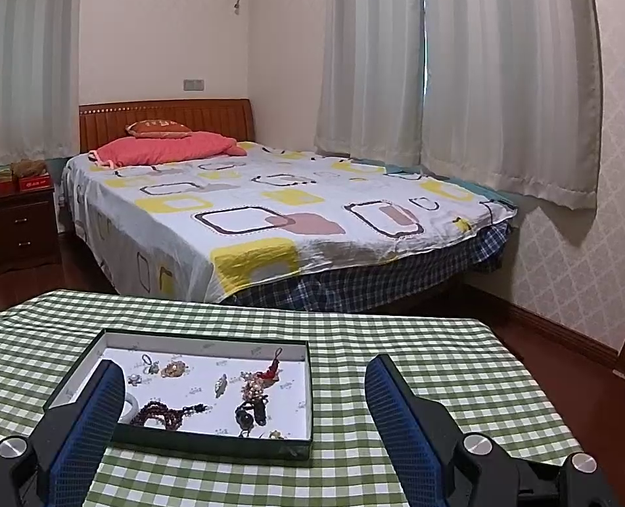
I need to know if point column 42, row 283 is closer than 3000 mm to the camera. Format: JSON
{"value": true}
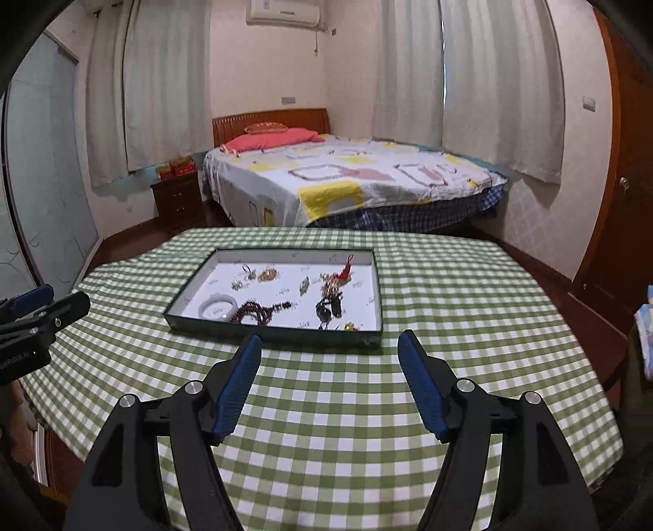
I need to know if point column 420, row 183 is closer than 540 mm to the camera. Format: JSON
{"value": false}
